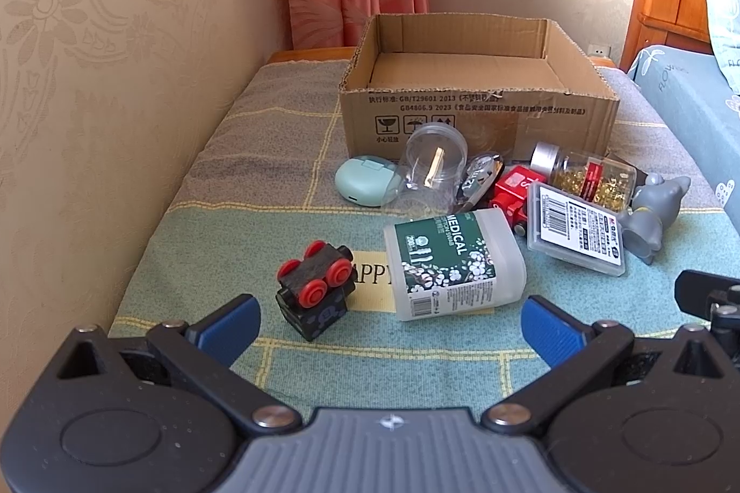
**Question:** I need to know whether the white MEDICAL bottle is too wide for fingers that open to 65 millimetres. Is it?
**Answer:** yes

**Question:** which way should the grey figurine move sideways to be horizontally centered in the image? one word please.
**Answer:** left

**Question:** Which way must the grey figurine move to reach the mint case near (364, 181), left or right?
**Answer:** left

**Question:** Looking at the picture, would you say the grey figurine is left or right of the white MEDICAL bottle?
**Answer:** right

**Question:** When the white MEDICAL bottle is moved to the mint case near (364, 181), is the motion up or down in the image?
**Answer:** up

